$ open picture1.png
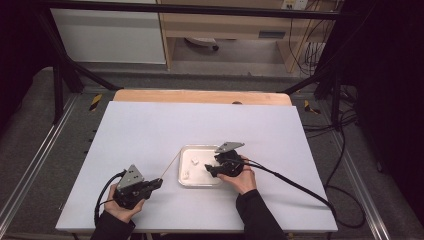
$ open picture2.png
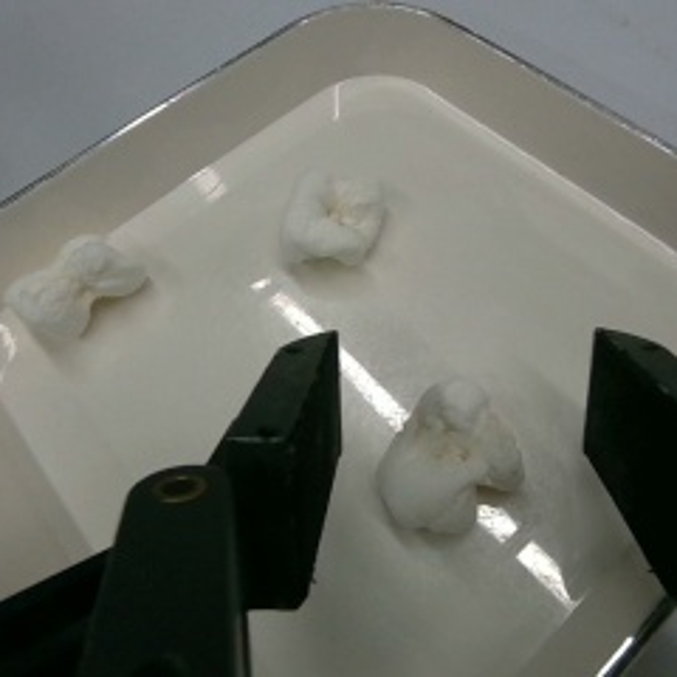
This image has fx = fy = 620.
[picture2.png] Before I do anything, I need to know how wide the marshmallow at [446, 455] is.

25 mm.

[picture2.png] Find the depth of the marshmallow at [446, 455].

104 mm.

